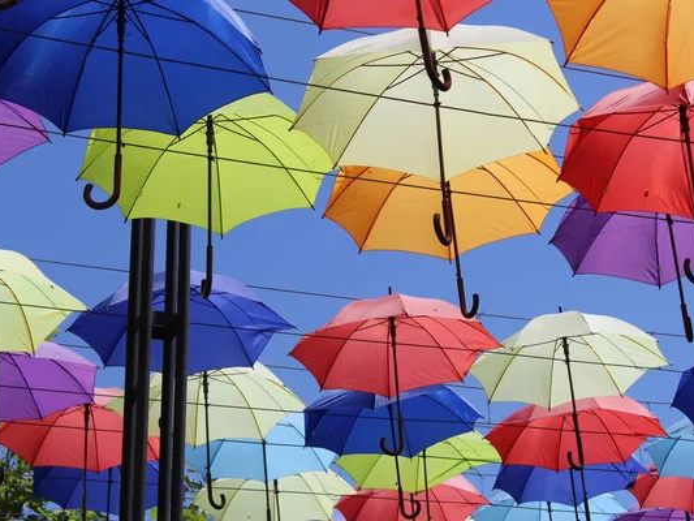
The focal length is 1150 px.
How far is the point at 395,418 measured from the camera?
9949 mm

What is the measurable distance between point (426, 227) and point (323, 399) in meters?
2.42

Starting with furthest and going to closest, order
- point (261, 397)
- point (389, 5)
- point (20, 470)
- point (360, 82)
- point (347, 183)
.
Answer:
point (20, 470) > point (261, 397) > point (347, 183) > point (360, 82) > point (389, 5)

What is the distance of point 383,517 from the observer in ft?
39.7

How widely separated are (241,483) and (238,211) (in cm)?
590

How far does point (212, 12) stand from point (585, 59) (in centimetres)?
184

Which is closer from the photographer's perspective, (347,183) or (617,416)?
(347,183)

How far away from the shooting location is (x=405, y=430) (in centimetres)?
978

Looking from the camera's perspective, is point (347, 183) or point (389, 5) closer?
point (389, 5)

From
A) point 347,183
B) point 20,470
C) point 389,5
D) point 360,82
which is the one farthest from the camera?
point 20,470

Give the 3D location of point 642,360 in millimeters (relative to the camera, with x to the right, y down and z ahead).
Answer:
(2374, 800, 9243)

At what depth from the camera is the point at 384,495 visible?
12230 millimetres

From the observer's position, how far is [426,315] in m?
8.37

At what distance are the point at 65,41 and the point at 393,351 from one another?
140 inches

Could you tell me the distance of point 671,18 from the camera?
566 centimetres

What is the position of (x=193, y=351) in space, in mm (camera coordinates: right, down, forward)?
(-1089, 642, 8202)

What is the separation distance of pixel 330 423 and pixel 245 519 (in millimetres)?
2970

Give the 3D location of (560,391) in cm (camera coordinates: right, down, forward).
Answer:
(175, 107, 943)

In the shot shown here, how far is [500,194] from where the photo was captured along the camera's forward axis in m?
7.63

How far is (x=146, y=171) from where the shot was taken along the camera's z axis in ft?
22.9

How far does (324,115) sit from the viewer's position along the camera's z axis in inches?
259

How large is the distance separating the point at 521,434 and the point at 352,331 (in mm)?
2326

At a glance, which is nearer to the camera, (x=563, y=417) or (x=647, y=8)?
(x=647, y=8)
